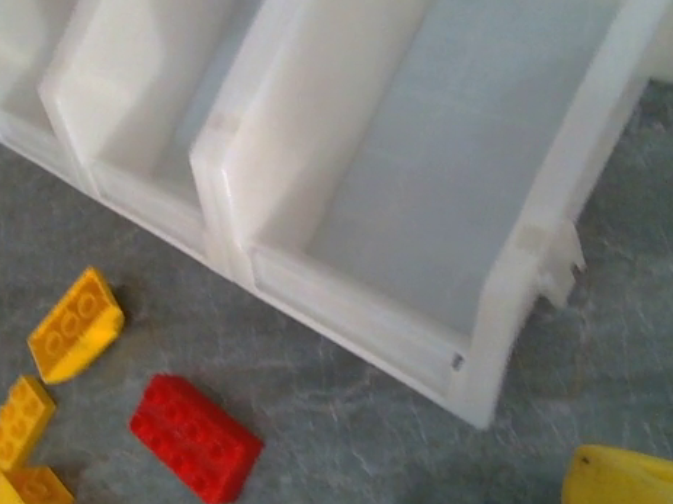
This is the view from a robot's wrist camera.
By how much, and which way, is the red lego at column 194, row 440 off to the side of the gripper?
left by 38 mm
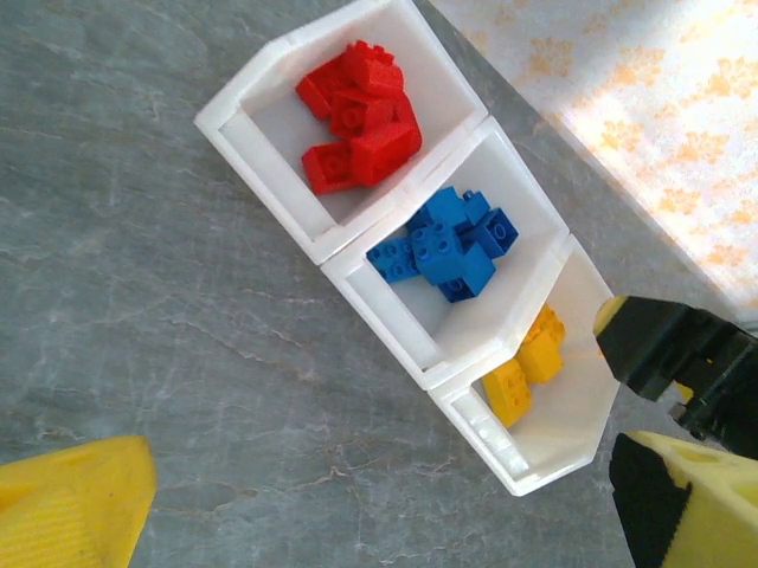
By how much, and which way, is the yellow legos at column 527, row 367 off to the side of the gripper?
right by 131 mm
